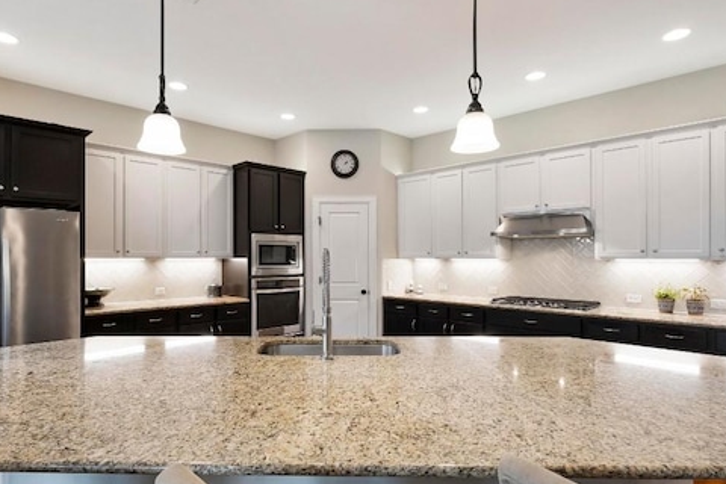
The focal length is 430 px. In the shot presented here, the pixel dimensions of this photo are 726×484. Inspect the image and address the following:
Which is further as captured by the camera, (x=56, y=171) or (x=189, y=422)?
(x=56, y=171)

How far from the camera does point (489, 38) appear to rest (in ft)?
10.6

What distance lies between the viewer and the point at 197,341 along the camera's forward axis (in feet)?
6.97

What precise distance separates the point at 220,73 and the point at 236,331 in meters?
2.65

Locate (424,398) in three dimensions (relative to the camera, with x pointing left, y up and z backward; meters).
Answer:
(-0.18, -0.48, -1.32)

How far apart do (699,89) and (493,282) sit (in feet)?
8.17

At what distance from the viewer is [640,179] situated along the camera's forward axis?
12.8 ft

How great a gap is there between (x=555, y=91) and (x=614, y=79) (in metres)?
0.47

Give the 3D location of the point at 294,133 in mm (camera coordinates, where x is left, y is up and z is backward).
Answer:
(902, 1383, -5562)

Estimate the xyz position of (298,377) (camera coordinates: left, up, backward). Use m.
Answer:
(0.24, -0.49, -1.53)

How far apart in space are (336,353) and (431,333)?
9.33 ft

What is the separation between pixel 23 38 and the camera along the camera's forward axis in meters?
2.98

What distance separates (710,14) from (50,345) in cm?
432

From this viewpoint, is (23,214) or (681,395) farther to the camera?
(23,214)

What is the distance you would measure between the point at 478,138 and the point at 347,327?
3.57m

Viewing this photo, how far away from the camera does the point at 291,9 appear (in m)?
2.79

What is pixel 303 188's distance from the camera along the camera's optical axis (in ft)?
17.6

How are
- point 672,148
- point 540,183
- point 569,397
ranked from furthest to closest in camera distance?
point 540,183 → point 672,148 → point 569,397

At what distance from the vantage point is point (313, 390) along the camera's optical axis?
1.38 metres

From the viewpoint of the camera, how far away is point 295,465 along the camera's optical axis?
2.92ft

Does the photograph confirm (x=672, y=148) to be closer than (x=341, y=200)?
Yes

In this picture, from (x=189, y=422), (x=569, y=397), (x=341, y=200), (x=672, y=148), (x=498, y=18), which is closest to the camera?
(x=189, y=422)

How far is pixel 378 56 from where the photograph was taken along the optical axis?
3493 mm
